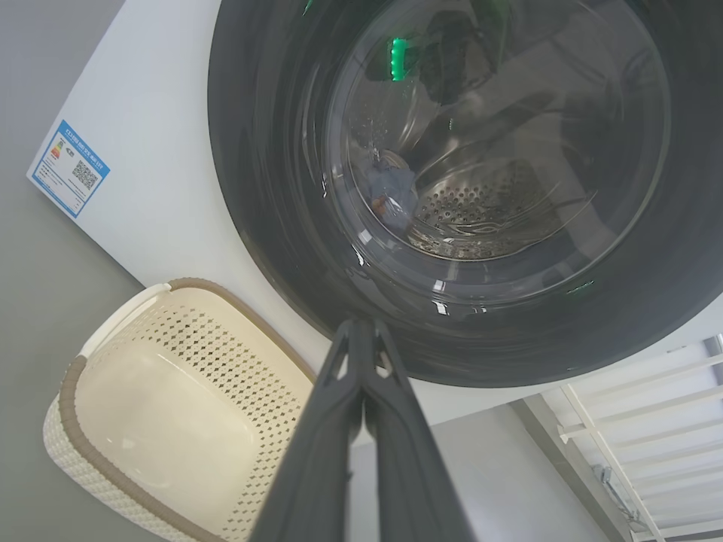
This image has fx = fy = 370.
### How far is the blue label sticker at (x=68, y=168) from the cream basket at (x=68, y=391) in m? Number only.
0.275

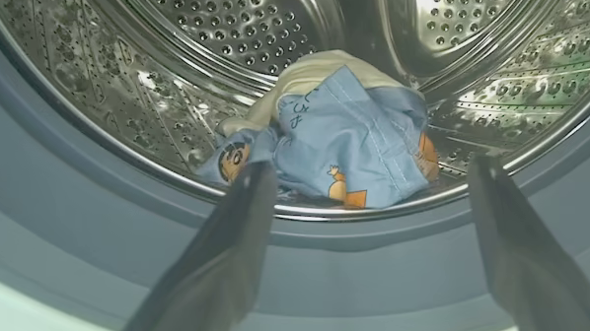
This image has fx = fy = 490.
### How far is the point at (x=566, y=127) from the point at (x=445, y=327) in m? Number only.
0.109

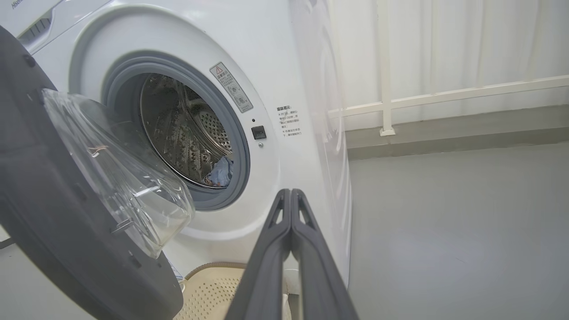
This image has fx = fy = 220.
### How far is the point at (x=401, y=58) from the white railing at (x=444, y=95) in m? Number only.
0.246

